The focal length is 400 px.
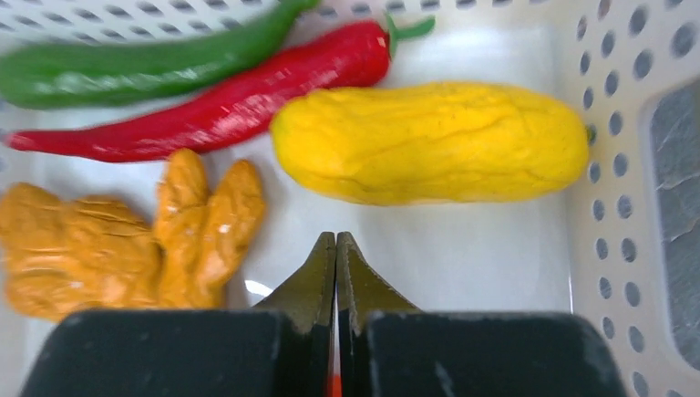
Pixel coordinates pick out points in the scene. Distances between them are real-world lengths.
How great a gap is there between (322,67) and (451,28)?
68 mm

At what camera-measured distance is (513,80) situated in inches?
7.17

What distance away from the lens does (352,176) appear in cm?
14.2

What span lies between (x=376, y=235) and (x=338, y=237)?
50 millimetres

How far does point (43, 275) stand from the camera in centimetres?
16.8

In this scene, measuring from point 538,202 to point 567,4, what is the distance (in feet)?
0.28

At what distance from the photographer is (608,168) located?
0.15 m

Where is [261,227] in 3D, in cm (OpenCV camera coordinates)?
(-4.3, 1.4, 18.8)

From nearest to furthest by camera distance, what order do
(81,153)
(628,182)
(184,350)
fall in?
1. (184,350)
2. (628,182)
3. (81,153)

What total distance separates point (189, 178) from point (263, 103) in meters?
0.05

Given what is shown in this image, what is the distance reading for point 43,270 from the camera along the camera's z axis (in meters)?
0.17

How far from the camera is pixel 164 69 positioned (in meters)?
0.17

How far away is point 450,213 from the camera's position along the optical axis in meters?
0.18

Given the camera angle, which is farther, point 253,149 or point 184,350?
point 253,149

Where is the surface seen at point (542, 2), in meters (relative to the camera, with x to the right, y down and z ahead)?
(0.082, -0.084, 0.169)

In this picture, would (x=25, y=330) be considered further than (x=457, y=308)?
Yes

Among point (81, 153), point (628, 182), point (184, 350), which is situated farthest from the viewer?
point (81, 153)

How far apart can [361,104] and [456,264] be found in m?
0.08

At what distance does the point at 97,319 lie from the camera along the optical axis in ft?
0.11

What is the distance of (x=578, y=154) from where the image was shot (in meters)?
0.14

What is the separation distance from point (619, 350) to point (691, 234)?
52 millimetres

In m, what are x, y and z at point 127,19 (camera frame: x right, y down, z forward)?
(-0.094, -0.076, 0.163)
